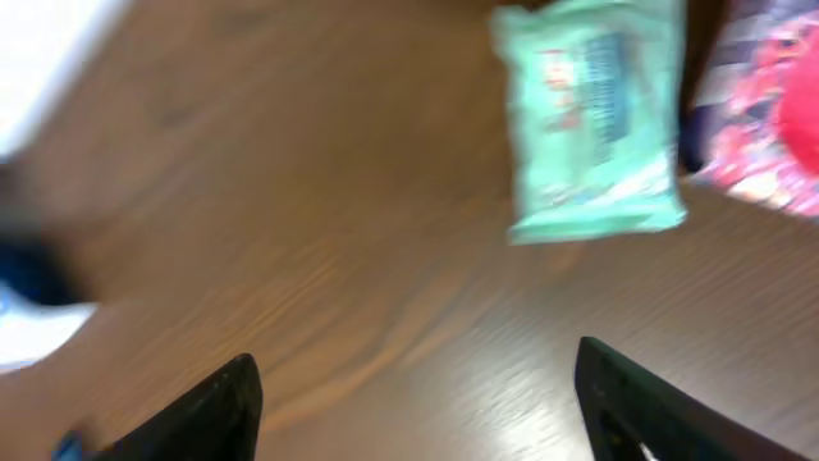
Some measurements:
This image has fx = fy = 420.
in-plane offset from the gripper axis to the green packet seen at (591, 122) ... 91 millimeters to the right, then 34 millimeters up
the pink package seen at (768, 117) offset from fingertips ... 135 millimeters to the right, then 45 millimeters up, then 87 millimeters forward
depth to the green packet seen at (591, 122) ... 204 millimeters
